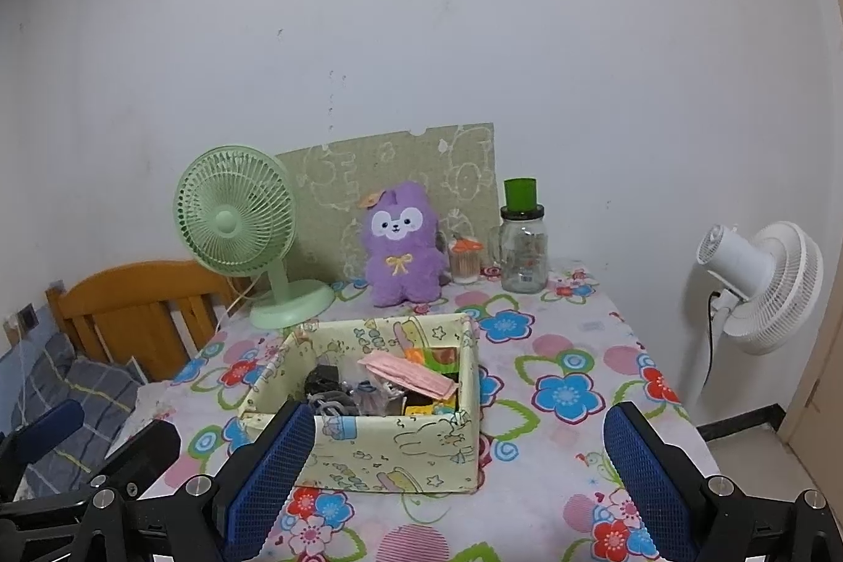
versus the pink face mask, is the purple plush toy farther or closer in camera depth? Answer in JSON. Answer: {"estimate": "farther"}
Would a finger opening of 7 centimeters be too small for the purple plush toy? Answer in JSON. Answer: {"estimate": true}
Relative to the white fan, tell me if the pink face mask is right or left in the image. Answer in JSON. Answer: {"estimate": "left"}
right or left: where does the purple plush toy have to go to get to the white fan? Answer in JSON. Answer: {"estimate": "right"}
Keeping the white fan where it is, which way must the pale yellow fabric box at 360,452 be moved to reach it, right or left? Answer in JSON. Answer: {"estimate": "right"}
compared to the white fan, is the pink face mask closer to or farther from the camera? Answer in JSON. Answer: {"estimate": "closer"}
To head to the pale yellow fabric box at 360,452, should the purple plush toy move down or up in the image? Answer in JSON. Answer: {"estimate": "down"}
